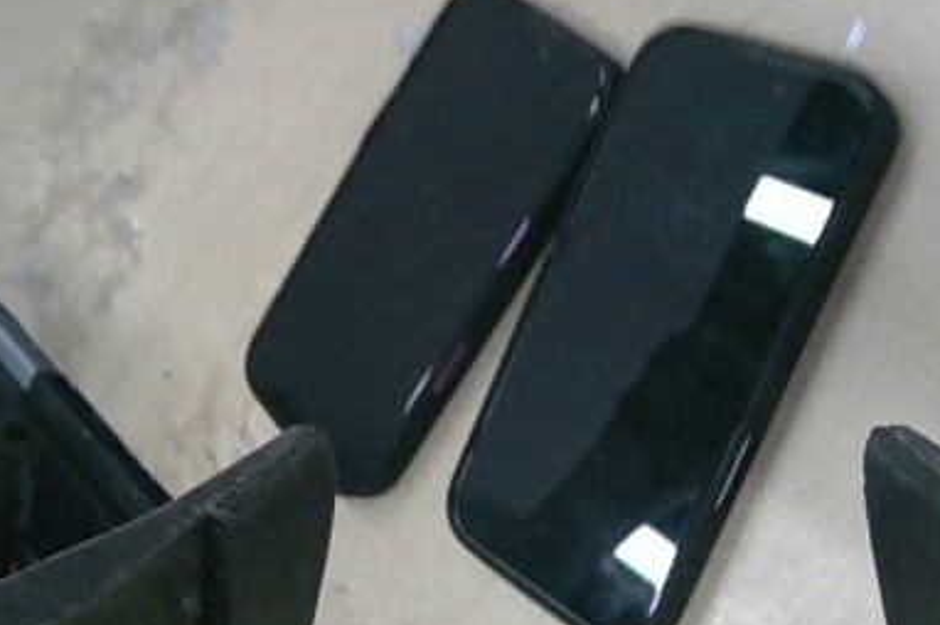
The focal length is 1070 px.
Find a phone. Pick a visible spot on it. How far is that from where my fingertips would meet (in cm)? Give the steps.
Where the fingertips would meet: pixel (599, 449), depth ≈ 15.0 cm
Phone: pixel (746, 148), depth ≈ 26.1 cm
Forward = object depth − fingertip depth = 26.1 − 15.0 = 11.1 cm
Right of the fingertips ≈ 3.5 cm
Down from the fingertips ≈ -6.2 cm
Total distance = √(forward² + right² + down²) = √(11.1² + 3.5² + (-6.2)²) = 13.2 cm
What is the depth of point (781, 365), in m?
0.251
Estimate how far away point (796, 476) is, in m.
0.252
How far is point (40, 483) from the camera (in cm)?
39.2
